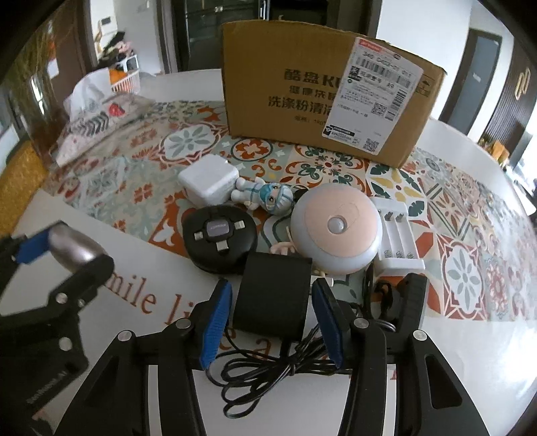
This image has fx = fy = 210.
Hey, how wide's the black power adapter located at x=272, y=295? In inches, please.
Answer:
It measures about 1.6 in.
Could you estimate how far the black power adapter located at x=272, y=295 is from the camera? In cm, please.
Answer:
Estimated at 11.4 cm.
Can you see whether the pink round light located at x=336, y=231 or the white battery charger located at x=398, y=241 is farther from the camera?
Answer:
Probably the white battery charger.
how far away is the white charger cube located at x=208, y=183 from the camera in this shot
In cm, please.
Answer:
Somewhere near 16.2 cm.
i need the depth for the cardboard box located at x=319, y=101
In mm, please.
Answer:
Around 180 mm.
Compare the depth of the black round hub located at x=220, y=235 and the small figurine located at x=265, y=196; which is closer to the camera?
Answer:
The black round hub.
